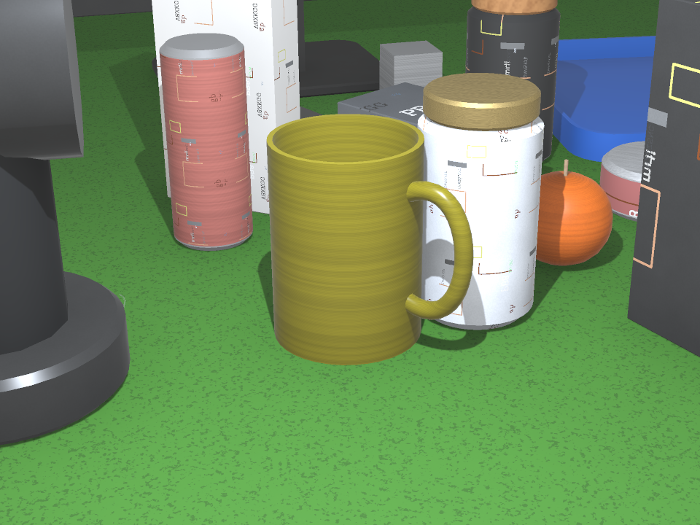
Input: i need the depth for the block at x=409, y=63
Answer in inches.
Output: 41.0
Input: Guess how far the can at x=207, y=140 is from the lens. Answer in inches.
Output: 28.6
Input: Tell me the distance between the camera and the surface at x=346, y=106. Answer in inches.
Output: 32.7
Input: In terms of distance to the camera, which is greater: the mug at x=354, y=238 or the surface at x=121, y=6?
Output: surface at x=121, y=6
Input: Find the depth of the surface at x=675, y=138. Answer in inches.
Output: 23.8
Input: Not the pixel distance, the real one: how far is the jar at x=491, y=188 from the block at x=409, y=63, in inches?
Output: 17.7
Input: Estimate the camera's range to the jar at x=491, y=188. Answer in inches.
Output: 24.3
